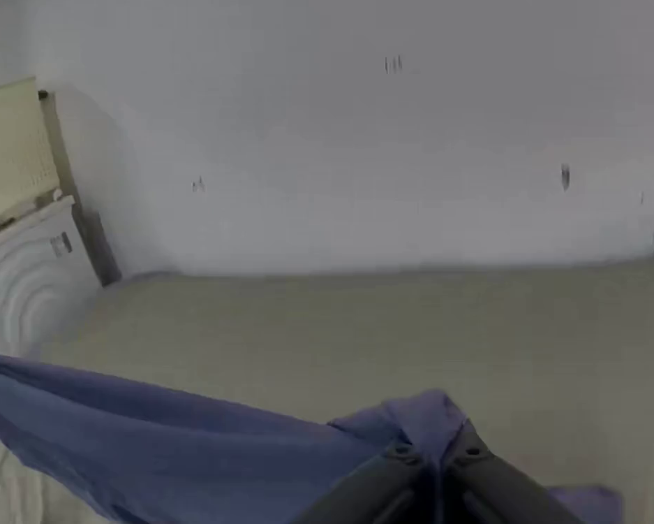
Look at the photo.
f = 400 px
larger camera distance the spot at pixel column 167, row 236 or the spot at pixel column 651, row 321: the spot at pixel column 167, row 236
the spot at pixel column 546, row 162 z-depth: 70.3 centimetres
the spot at pixel column 157, row 147 z distance from camera: 117.5 centimetres
